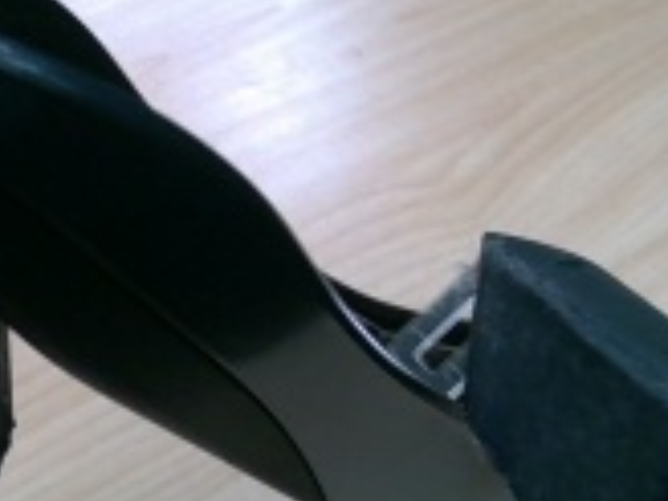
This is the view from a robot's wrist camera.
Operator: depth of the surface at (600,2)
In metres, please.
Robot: 0.474 metres
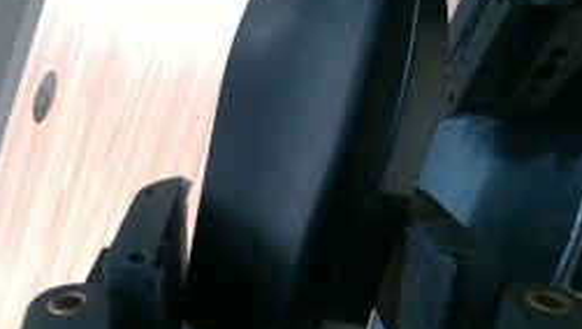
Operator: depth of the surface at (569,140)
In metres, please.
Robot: 0.138 metres
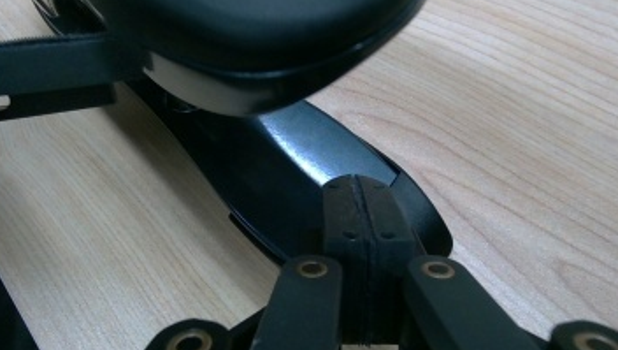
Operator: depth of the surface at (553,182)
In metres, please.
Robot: 0.123 metres
